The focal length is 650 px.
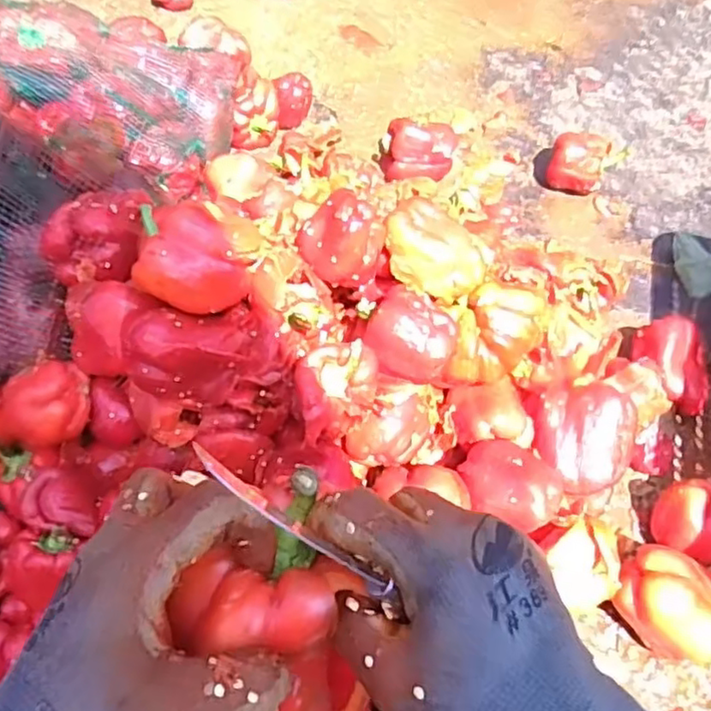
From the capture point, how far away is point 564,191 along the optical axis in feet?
3.314

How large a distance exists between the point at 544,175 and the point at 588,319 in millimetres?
293

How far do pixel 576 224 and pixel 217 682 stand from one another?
35.64 inches

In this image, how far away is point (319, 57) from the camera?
3.836 feet

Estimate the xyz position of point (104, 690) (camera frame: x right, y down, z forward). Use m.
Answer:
(-0.086, 0.114, 0.222)

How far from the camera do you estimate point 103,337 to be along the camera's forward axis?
0.595 m

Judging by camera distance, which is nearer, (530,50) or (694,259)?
(694,259)

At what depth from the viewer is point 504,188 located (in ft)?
3.295

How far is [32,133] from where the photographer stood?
82.1cm

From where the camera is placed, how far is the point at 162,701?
0.738 ft

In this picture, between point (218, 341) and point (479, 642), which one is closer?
point (479, 642)

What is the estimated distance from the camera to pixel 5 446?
2.146 feet

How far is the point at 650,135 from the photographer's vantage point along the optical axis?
3.585 ft

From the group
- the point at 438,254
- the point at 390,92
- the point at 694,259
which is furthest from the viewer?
the point at 390,92

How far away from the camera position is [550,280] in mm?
846

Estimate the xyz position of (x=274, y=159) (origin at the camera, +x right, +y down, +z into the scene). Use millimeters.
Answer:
(-129, -311, 1036)

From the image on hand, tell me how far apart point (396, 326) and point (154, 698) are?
398mm

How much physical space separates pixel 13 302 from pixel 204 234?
0.245 metres

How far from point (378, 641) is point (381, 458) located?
1.161 ft

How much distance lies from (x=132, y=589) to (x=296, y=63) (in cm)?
110.0

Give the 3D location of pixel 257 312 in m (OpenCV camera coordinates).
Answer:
(-0.089, -0.039, 0.593)

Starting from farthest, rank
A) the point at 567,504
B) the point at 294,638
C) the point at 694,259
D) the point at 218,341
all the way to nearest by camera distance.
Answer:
1. the point at 694,259
2. the point at 567,504
3. the point at 218,341
4. the point at 294,638

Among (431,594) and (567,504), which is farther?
(567,504)
